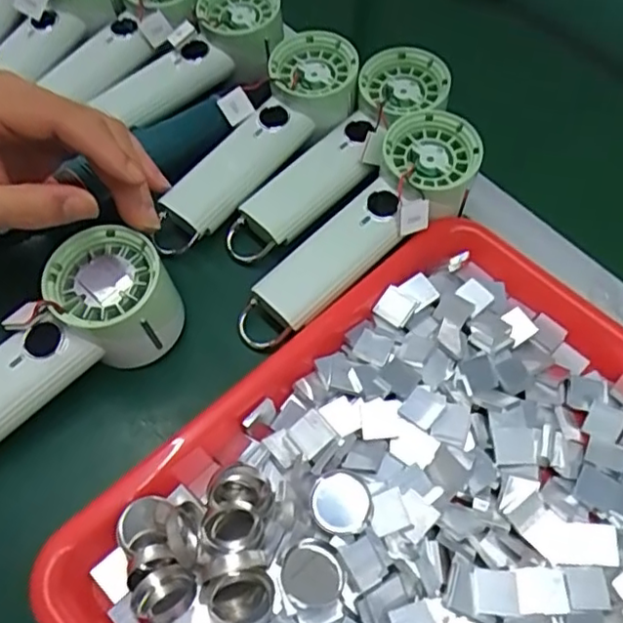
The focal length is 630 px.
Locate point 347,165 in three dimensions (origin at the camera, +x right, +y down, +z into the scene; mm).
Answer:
(24, -98, 419)

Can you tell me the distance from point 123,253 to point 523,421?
0.243 metres

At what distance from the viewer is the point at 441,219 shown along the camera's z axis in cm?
40.8

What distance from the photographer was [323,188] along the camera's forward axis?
41.6 cm

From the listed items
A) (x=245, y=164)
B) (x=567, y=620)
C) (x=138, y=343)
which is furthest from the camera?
(x=245, y=164)

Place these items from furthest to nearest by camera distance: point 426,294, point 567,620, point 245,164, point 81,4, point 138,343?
point 81,4
point 245,164
point 426,294
point 138,343
point 567,620

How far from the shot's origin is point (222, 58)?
1.541 ft

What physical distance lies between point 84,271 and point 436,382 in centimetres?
20.6

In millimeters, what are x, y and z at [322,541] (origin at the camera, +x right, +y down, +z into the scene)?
(5, 112, 306)

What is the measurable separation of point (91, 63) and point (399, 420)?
0.368m

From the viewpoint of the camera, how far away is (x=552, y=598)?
0.304 metres

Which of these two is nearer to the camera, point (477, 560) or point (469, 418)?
point (477, 560)

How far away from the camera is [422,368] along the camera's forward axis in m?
0.360

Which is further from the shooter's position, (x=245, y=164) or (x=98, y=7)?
(x=98, y=7)

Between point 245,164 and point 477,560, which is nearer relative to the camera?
point 477,560

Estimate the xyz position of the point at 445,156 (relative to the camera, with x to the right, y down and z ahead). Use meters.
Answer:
(0.087, -0.100, 0.406)

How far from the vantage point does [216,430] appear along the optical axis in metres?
0.339

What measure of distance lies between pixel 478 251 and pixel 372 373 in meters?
0.116

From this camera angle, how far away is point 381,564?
30.2 cm

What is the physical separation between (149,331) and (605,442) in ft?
0.871

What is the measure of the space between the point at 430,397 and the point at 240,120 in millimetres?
233

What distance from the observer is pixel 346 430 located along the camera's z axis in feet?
1.125

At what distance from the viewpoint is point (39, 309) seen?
0.332 metres
